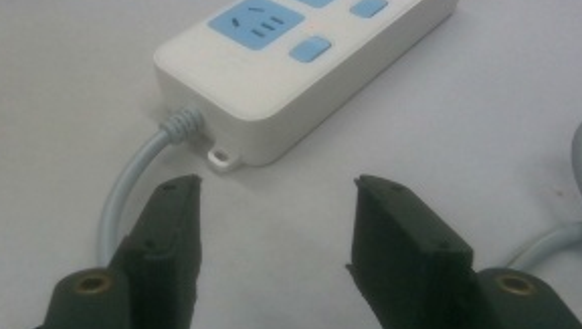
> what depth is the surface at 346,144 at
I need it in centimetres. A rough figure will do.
20 cm
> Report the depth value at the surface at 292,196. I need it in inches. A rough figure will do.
7 in
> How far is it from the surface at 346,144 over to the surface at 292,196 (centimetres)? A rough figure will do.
4 cm
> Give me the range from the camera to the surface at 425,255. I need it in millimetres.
73 mm
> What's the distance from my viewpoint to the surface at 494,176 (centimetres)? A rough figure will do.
19 cm
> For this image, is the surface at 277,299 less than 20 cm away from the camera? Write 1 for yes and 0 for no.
1
